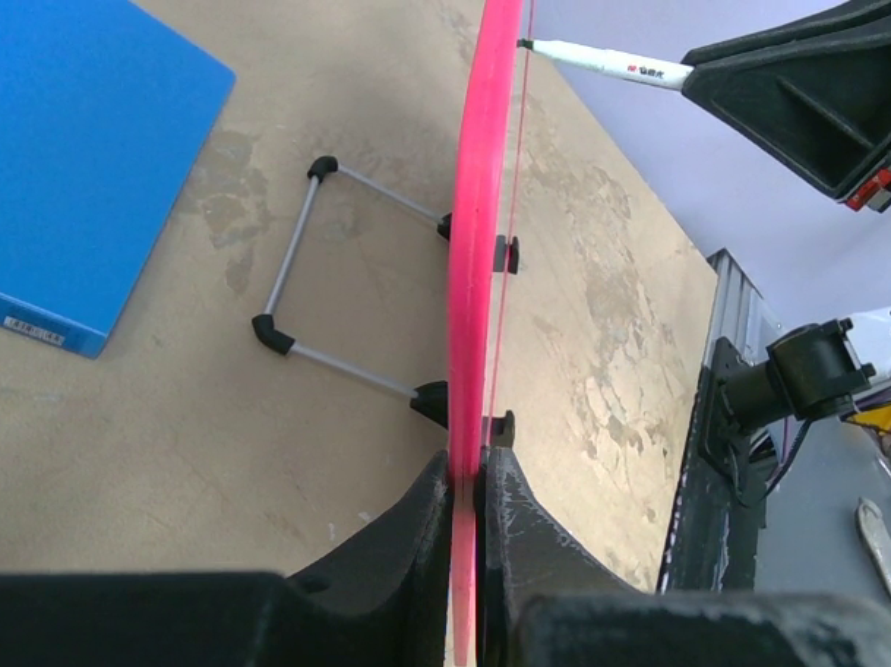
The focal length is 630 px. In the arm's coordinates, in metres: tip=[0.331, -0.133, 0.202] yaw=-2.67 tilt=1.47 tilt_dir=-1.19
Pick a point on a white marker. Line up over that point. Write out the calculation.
White marker: at (628, 66)
Where the gripper would land: (205, 609)
Gap right in the image ≈ 0.043 m
Gap up in the image ≈ 0.171 m
Image right, in the arm's axes = (cos(yaw), sin(yaw)) = (cos(-2.67), sin(-2.67)) = (-0.891, -0.454)
Image up, in the arm's axes = (-sin(yaw), cos(yaw)) = (0.454, -0.891)
Move = gap right * image right + gap up * image up = 0.043 * (-0.891, -0.454) + 0.171 * (0.454, -0.891) = (0.039, -0.172) m
New position = tip + move = (0.331, -0.133) + (0.039, -0.172) = (0.370, -0.305) m
Distance to move = sqrt(0.039^2 + (-0.172)^2) = 0.176 m
Lined up before the move (within 0.02 m)? 0.176 >= 0.02, so no
